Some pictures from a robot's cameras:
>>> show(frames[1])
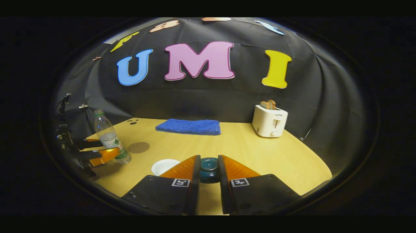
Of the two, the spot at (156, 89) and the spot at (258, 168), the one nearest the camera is the spot at (258, 168).
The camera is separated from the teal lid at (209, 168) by 116 millimeters.
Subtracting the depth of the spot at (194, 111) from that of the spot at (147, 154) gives -292 millimeters.
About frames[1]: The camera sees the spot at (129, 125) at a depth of 513 millimeters.
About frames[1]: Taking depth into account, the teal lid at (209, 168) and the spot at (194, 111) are 484 millimeters apart.
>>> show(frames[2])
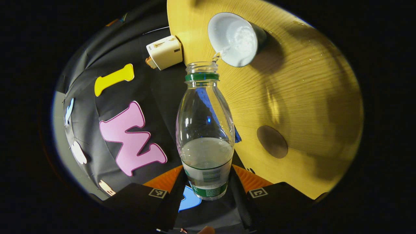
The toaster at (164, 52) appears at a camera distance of 349 millimeters.
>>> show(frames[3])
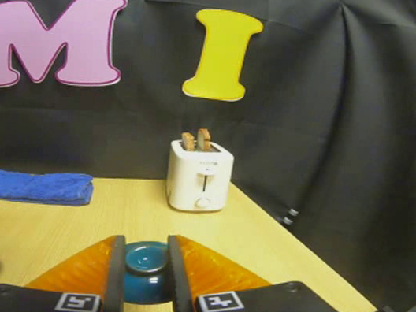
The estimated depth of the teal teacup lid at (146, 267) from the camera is 111 millimeters.
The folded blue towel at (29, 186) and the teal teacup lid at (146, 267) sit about 504 millimeters from each other.
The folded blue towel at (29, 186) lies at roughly 440 millimeters from the camera.
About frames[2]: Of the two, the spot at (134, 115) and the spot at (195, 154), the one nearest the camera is the spot at (195, 154).
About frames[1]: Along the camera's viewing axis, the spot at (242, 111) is 532 millimeters out.
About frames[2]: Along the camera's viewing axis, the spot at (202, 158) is 86 millimeters out.
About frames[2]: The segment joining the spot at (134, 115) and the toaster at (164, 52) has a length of 359 millimeters.
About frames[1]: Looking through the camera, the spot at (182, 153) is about 307 millimeters away.
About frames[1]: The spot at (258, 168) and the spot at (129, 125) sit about 773 millimeters from each other.
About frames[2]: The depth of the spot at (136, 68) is 431 millimeters.
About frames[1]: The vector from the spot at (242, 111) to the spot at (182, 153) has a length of 406 millimeters.
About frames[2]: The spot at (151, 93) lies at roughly 454 millimeters from the camera.
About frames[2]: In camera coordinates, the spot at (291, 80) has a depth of 79 millimeters.
